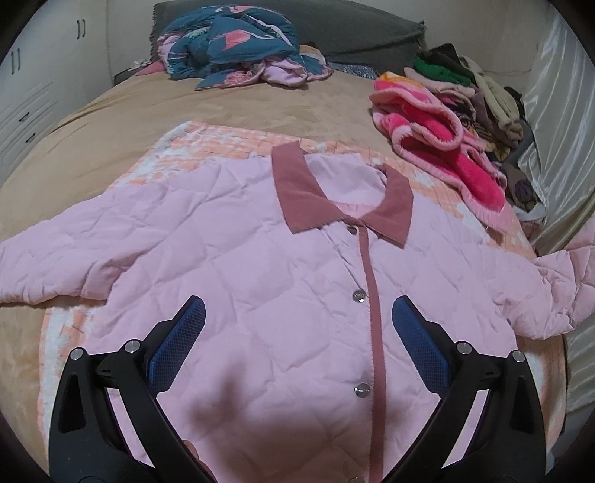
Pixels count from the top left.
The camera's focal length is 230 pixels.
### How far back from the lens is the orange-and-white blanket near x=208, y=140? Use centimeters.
42.7 cm

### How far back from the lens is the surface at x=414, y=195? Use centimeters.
35.9 cm

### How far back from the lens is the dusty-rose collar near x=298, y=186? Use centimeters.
30.5 cm

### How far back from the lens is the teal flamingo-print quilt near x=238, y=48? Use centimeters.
66.0 cm

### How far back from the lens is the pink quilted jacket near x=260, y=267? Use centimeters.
24.0 cm

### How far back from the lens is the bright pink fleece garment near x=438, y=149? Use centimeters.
50.1 cm

